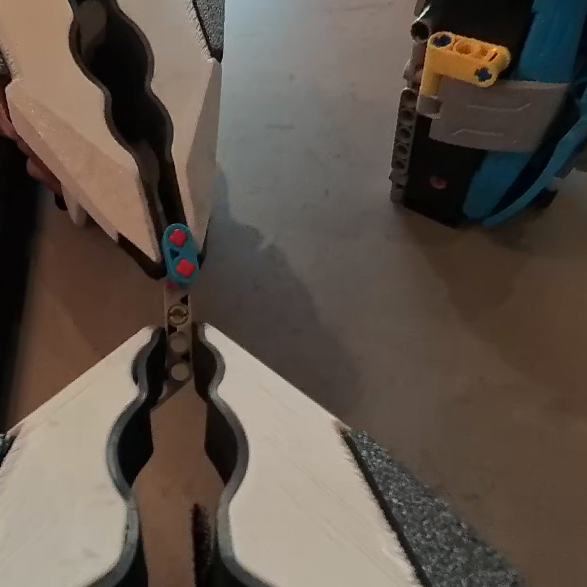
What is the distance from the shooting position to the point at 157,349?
0.12m

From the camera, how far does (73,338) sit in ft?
0.76

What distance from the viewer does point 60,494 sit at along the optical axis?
72mm

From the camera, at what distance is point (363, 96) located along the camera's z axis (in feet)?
0.97

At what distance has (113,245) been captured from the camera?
25.9cm

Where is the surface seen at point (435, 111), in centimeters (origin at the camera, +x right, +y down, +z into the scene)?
(4.3, -5.7, 20.3)

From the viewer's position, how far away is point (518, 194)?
0.23m

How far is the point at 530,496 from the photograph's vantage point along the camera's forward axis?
188 millimetres

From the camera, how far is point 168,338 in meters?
0.14

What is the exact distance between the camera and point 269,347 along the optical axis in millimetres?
224
